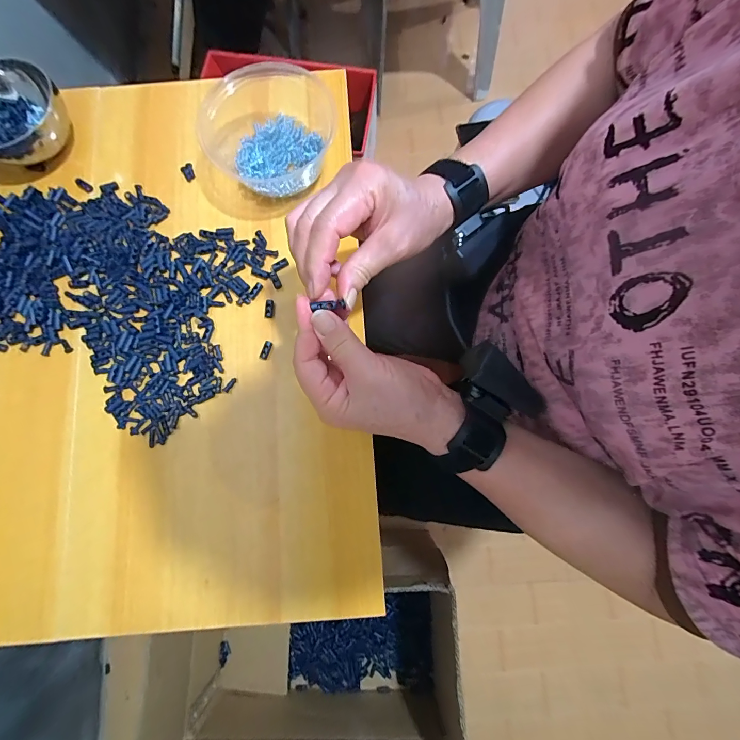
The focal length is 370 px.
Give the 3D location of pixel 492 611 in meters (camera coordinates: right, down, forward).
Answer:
(0.259, 0.510, 0.774)

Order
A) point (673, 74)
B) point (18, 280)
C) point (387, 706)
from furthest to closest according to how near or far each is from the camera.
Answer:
point (387, 706)
point (18, 280)
point (673, 74)

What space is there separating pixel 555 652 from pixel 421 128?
1.304m

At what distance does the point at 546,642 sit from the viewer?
0.770 metres

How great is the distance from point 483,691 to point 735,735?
1.518ft

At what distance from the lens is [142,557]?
334 millimetres

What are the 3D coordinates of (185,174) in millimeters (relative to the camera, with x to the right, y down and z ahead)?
(-209, -222, 415)

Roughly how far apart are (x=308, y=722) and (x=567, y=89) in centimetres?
95.8

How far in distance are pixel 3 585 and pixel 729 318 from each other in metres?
0.568

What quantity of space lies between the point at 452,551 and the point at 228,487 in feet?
2.035

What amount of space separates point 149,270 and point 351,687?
2.756 feet

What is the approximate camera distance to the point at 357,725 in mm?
634

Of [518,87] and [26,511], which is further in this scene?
[518,87]

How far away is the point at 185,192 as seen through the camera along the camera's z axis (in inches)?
16.34

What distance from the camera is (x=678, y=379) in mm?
195

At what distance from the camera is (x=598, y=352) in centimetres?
23.8

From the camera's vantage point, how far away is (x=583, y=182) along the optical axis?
244mm

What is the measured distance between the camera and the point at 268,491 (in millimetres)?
354

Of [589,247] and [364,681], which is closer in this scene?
[589,247]

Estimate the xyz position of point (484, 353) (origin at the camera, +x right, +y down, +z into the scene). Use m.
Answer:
(0.084, -0.012, 0.268)

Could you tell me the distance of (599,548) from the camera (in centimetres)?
26.6

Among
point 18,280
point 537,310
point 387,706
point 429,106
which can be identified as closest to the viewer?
point 537,310

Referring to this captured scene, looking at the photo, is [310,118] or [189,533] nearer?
[189,533]
